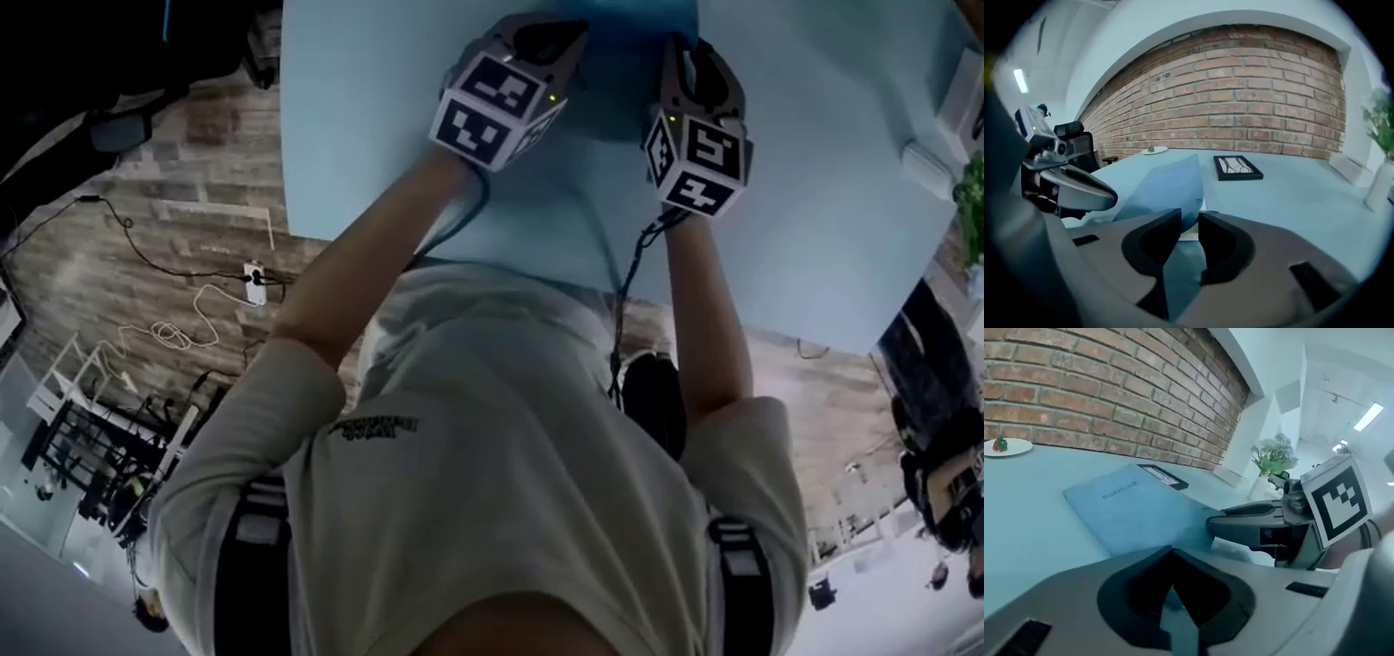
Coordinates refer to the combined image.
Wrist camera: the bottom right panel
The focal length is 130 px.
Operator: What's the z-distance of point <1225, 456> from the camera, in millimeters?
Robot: Along the camera's viewing axis, point <1225, 456> is 976 millimeters out.
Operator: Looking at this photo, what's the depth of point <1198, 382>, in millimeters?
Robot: The depth of point <1198, 382> is 503 millimeters.
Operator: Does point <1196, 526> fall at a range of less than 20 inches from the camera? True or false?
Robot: True
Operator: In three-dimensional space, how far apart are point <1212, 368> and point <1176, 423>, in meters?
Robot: The actual distance between point <1212, 368> and point <1176, 423> is close to 0.365 meters.
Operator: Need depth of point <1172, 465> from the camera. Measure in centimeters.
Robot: Point <1172, 465> has a depth from the camera of 61.2 centimeters.
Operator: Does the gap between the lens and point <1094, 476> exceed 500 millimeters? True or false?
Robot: False
